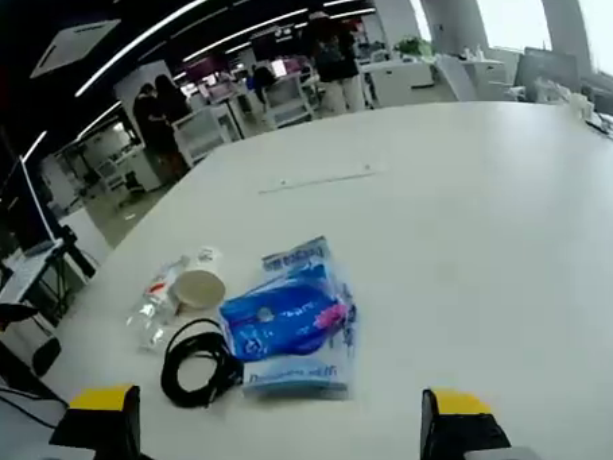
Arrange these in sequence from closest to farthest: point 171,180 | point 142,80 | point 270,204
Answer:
point 270,204 < point 171,180 < point 142,80

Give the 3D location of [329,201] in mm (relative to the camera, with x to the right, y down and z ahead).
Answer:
(43, -54, 534)

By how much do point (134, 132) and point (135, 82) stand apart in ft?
3.77

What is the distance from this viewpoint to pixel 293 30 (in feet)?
9.08

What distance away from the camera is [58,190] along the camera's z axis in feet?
12.29

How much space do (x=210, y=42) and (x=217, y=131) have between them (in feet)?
9.98

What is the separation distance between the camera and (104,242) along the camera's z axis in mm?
1874

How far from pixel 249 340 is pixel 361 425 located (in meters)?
0.15

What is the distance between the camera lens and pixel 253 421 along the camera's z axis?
8.95 inches

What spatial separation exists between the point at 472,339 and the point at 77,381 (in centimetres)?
58.1

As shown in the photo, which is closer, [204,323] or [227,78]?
[204,323]

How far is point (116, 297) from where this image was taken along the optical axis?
0.49m

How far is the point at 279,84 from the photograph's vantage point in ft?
8.65

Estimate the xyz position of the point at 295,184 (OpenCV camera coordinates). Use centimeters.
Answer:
(-2.3, -10.5, 64.4)

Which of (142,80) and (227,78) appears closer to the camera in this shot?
(227,78)

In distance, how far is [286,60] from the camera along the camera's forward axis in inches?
119.63

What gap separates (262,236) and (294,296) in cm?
20.8

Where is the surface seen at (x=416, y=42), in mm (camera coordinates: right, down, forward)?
(1369, -2292, 2701)

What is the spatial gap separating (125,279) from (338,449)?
0.56 meters

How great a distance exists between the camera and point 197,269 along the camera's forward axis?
36.0 centimetres

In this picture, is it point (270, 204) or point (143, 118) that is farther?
point (143, 118)

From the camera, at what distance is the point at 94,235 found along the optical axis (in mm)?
1798

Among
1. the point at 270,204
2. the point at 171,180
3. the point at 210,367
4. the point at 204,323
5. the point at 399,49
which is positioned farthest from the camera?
the point at 171,180
